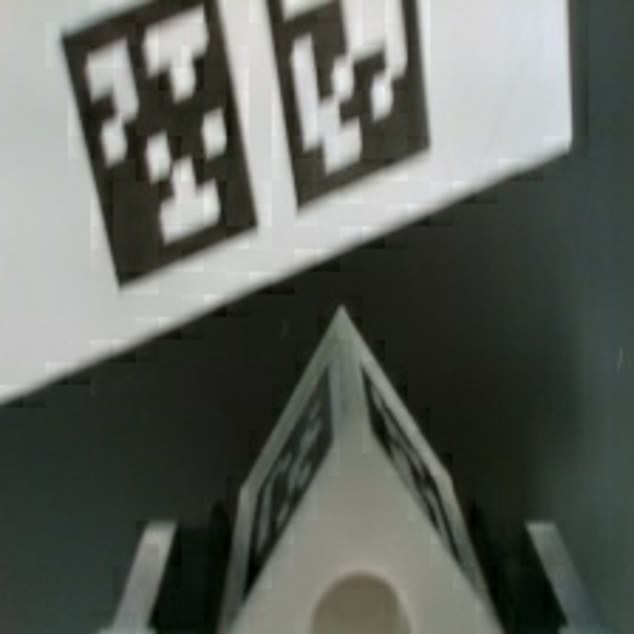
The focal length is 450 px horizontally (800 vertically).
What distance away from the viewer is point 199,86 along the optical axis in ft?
0.47

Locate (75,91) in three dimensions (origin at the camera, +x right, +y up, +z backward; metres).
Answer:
(-0.076, 0.038, -0.139)

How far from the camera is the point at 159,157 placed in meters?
0.14

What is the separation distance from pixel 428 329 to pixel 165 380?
9.7 centimetres

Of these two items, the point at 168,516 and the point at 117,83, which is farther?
the point at 168,516

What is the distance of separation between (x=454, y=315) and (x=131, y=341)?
0.12 metres

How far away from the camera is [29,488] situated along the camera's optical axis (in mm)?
160

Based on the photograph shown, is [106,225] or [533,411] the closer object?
[106,225]

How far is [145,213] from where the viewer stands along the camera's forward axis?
0.15 metres

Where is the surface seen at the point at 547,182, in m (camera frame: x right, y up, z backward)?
(0.082, 0.026, -0.163)

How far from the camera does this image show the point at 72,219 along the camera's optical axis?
14.6cm

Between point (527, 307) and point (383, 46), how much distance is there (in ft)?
0.26

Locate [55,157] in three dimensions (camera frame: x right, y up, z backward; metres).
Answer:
(-0.084, 0.028, -0.142)

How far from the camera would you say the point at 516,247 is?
6.53 inches

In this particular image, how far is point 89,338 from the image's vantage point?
6.02 inches

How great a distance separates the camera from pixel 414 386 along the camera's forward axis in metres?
0.17

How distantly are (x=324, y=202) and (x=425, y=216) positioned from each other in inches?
1.45

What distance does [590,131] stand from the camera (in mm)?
161

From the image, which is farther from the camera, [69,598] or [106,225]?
[69,598]

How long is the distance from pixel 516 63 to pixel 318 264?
3.07 inches
